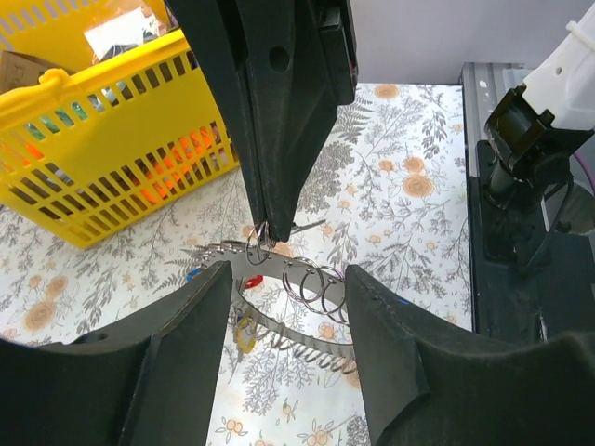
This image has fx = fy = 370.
what is distance of point (235, 213) to the camera
Reply in plain English.
=> The distance from the camera to point (235, 213) is 51.9 cm.
what's the real distance point (404, 15) to point (185, 304)
Reply in plain English.
=> A string stretched from point (404, 15) to point (185, 304) would measure 65.4 cm.
At what distance from the camera does point (404, 15) appear? Reply in plain English.
=> Point (404, 15) lies at roughly 59.2 cm from the camera.
Find the depth of point (551, 357). Reply in plain English.
=> From the viewpoint of this photo, point (551, 357) is 3.6 cm away.
